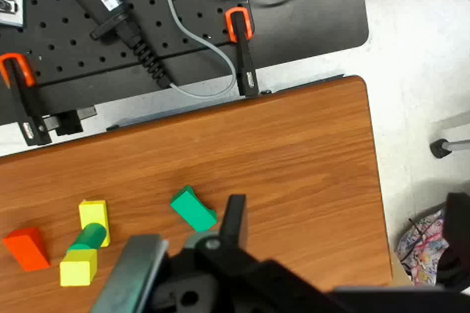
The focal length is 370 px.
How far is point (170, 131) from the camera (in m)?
0.48
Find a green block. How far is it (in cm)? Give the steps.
Location: (200, 216)
Endpoints: (177, 193), (211, 227)
Size in the image = sqrt((211 - 177)^2 + (227 - 193)^2) = 48 px
Real size: about 6.2 cm
Depth = focal length * real size / size in the image = 370 * 6.2 / 48 = 47.8 cm
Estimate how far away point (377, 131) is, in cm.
130.4
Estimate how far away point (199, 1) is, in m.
0.45
